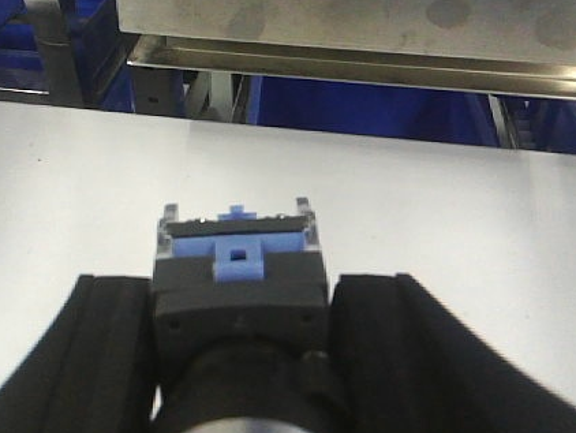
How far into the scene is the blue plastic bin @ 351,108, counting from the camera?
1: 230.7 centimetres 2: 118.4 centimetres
2
